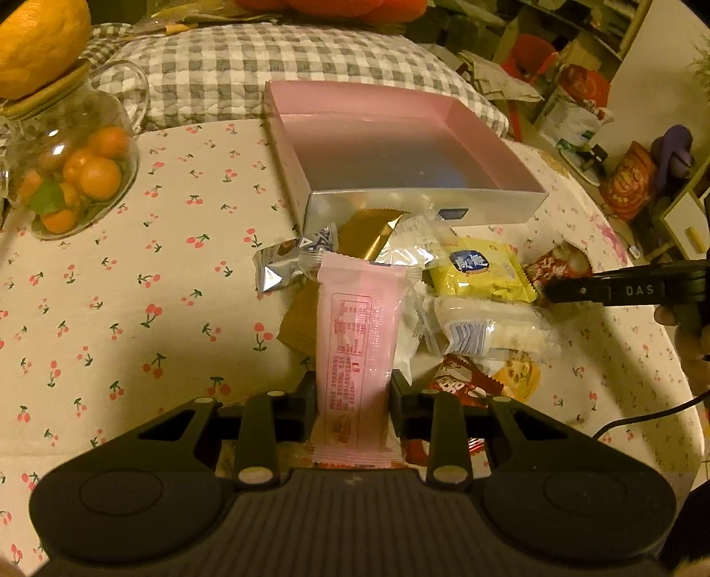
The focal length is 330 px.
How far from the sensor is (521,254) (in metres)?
0.28

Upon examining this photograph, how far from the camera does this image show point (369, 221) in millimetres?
192

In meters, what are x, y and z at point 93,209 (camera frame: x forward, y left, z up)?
(0.206, 0.216, 0.077)

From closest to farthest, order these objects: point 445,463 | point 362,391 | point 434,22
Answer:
point 445,463 → point 362,391 → point 434,22

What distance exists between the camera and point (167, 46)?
0.26m

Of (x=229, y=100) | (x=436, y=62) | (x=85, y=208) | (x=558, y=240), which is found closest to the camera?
(x=85, y=208)

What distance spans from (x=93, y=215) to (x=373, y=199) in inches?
9.10

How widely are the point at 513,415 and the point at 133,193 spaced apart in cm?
30.6

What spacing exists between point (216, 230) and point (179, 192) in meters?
0.06

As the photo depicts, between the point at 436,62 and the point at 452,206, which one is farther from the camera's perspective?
the point at 436,62

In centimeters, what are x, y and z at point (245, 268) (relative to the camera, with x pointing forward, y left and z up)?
(21.7, 7.3, 2.2)

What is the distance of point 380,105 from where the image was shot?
1.151 feet

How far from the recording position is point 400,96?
34.7 cm

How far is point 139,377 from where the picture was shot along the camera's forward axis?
16.3cm

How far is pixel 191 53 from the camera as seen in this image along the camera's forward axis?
0.26 meters

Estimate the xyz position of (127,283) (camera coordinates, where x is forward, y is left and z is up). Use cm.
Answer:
(19.1, 15.6, 1.2)

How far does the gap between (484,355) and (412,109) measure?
1.078ft

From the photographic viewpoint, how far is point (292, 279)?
0.20 m

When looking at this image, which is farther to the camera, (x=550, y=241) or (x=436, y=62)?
(x=436, y=62)

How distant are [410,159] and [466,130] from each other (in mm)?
119

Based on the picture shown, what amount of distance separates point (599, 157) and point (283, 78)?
1.68m

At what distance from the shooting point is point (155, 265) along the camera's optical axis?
8.00 inches

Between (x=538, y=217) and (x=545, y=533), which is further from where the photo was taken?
(x=538, y=217)
